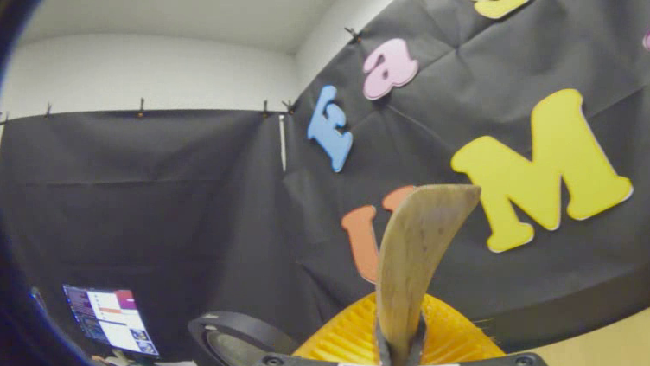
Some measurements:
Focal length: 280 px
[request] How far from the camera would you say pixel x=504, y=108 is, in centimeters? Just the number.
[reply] 56
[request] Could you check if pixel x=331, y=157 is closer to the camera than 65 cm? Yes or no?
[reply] No
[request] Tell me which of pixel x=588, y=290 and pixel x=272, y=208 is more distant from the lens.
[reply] pixel x=272, y=208
